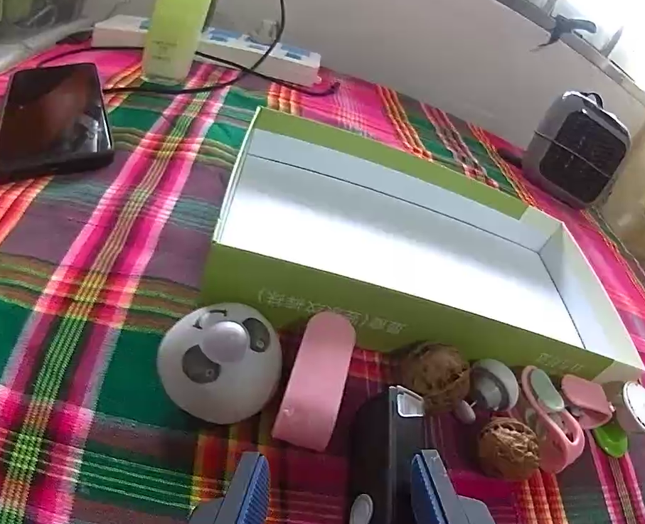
Input: Distance from camera to the spot at pixel 153,343: does it exceed 20 cm?
a) Yes
b) No
Output: b
Input: Find the depth of the spot at pixel 190,487.
a) 11.7 cm
b) 6.2 cm
c) 22.0 cm
Output: a
Input: From where the camera is, is the spot at pixel 426,352 the more distant one compared to the spot at pixel 277,503?
a) No
b) Yes
Output: b
Input: How far back is the spot at pixel 439,60 relative to the spot at pixel 104,60, as seen by the camera?
a) 24.9 cm
b) 9.7 cm
c) 39.8 cm
d) 15.6 cm
Output: a
Input: How far apart are the spot at pixel 439,60 and the spot at pixel 277,503 in real space, point to point?
a) 119.2 cm
b) 66.1 cm
Output: b
Input: does the camera sit more than 20 cm from the spot at pixel 180,60
a) Yes
b) No
Output: a
